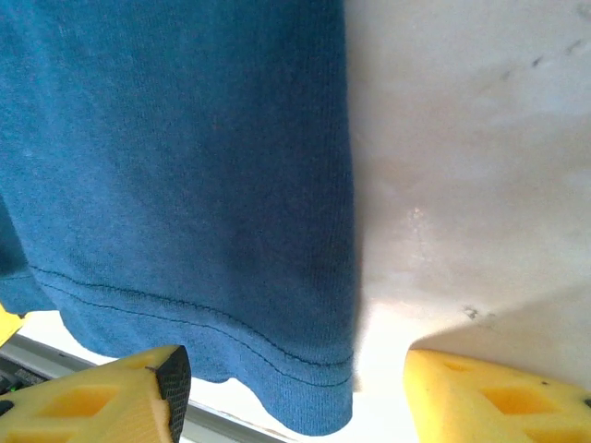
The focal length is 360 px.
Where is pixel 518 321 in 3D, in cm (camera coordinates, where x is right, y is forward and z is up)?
(4.3, 6.9, -1.8)

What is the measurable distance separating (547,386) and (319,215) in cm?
5.4

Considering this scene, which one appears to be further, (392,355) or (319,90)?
(392,355)

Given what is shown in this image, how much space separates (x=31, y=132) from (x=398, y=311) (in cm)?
11.1

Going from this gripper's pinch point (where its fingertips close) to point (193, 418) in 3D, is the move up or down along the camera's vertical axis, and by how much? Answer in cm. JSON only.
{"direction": "down", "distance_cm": 5.7}

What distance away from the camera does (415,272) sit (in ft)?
0.24

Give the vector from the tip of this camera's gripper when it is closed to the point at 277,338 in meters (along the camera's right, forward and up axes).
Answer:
(-0.005, 0.000, 0.006)

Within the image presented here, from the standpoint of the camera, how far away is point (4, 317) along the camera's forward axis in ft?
0.62

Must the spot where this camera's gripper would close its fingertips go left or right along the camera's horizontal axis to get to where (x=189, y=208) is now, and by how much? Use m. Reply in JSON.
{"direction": "left", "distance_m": 0.026}

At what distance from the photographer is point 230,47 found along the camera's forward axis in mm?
64

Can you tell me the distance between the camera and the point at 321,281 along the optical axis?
3.14 inches

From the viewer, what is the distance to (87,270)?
12.3 centimetres

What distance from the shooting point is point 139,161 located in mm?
88

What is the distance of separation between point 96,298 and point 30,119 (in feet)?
0.20

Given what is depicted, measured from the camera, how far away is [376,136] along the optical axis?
64mm

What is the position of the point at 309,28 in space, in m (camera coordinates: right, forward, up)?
(0.002, 0.057, 0.031)

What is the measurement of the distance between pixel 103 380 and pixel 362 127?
0.07 m

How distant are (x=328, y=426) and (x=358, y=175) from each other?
7.4cm

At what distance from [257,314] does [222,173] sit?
0.04 metres

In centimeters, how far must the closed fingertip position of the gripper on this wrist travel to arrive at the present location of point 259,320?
1.5

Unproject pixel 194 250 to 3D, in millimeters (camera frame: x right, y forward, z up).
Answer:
(-26, 94, -7)

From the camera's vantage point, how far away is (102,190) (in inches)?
3.92

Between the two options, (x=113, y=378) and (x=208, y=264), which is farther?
(x=208, y=264)

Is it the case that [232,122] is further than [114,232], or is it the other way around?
[114,232]

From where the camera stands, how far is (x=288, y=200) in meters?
0.07
